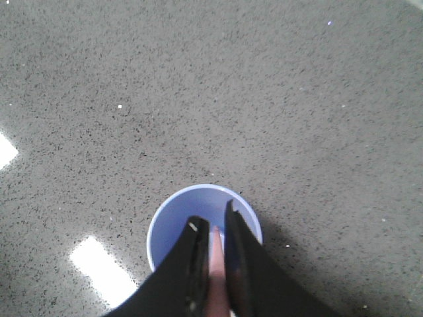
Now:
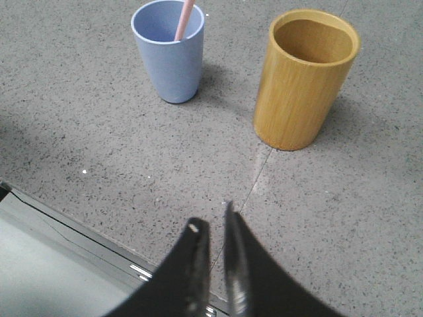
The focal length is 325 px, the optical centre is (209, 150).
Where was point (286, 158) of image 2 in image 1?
out of view
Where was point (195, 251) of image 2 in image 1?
on the gripper
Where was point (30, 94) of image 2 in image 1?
[32, 214]
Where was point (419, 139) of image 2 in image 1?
out of view
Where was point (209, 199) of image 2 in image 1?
out of view
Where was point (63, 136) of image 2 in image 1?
[53, 301]
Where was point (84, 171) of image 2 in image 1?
out of view
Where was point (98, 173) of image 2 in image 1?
out of view
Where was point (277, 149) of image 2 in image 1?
out of view
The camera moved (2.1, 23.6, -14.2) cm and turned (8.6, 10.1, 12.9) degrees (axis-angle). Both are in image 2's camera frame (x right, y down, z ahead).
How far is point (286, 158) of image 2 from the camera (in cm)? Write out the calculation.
In image 1: out of view, so can't triangulate
Depth by eye ≈ 37.9 cm
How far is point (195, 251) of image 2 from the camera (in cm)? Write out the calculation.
In image 1: it moves with the camera, so can't triangulate
Depth by eye ≈ 9.1 cm
